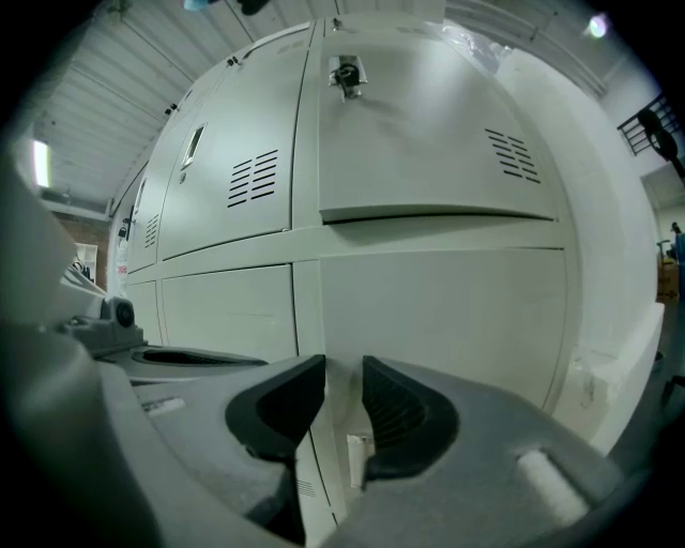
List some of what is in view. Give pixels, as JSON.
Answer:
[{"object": "locker door", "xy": [427, 128]}]

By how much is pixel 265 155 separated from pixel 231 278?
14.1cm

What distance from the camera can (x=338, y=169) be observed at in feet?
0.365

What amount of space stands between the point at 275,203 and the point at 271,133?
0.344 ft

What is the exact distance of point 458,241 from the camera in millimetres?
111

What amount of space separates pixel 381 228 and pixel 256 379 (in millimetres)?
124

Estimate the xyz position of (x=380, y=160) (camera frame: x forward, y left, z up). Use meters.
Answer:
(0.108, -0.029, 0.089)

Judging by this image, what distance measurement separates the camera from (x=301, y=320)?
5.22 inches

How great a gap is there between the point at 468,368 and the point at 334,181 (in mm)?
193

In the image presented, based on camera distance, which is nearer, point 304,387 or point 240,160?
point 304,387

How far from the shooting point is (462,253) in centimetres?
10.9

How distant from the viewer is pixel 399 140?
107 millimetres

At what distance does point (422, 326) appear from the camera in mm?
120

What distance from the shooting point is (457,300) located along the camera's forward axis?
0.386ft

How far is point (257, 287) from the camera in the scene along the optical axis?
14.2 cm

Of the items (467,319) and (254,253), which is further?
(254,253)

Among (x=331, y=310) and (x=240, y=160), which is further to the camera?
(x=240, y=160)

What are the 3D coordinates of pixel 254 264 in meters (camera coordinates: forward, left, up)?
(0.143, 0.086, 0.009)
